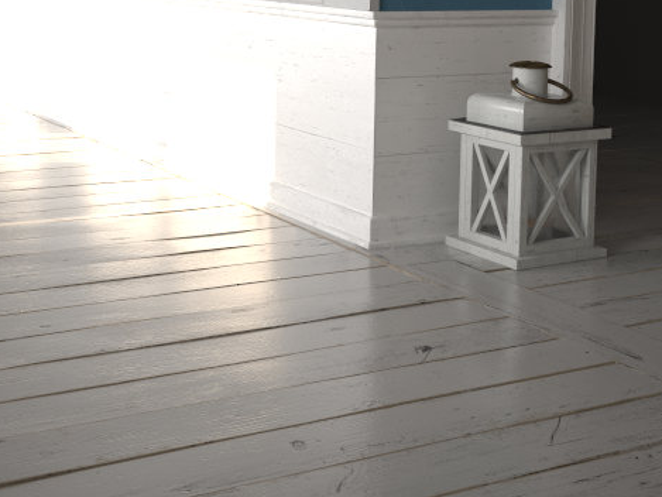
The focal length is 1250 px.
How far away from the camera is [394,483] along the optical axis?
1.82 meters

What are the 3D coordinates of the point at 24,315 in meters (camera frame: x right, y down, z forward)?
(-0.61, 0.13, 2.57)

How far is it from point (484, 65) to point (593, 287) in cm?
71

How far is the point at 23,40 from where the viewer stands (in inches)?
225

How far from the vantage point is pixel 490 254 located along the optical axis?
120 inches

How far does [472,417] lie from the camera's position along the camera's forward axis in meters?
2.07

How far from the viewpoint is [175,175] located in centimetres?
409

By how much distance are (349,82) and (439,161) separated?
12.2 inches

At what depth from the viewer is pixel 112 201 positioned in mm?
3678

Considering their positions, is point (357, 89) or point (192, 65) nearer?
point (357, 89)

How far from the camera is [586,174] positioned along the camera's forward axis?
3.07 m

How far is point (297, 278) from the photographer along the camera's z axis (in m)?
2.88

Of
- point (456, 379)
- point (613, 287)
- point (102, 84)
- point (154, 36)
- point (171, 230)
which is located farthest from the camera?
point (102, 84)

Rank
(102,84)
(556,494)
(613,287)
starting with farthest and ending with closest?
(102,84) → (613,287) → (556,494)

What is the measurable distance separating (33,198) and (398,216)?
1171 millimetres

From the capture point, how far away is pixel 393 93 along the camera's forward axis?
311cm

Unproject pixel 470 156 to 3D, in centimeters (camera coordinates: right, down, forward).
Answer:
(35, -23, 311)

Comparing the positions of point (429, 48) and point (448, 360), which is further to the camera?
point (429, 48)

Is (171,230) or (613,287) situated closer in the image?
(613,287)

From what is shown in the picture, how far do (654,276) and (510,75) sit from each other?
68 cm

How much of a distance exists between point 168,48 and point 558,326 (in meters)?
2.12

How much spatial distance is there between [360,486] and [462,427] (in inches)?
10.9

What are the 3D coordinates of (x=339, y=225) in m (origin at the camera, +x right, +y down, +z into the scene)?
(0.02, -0.06, 3.28)
